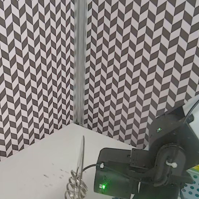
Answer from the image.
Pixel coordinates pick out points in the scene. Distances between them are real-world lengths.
As the crow flies, the spot at pixel (x=166, y=96) to the spot at pixel (x=30, y=155) is 44 cm.
Along the camera's viewing axis, the spot at pixel (x=166, y=96) is 79 cm out.
The spot at pixel (x=30, y=155) lies at roughly 73 cm from the camera.
In this image, the spot at pixel (x=128, y=146) is behind the spot at pixel (x=27, y=194) by roughly 26 cm.
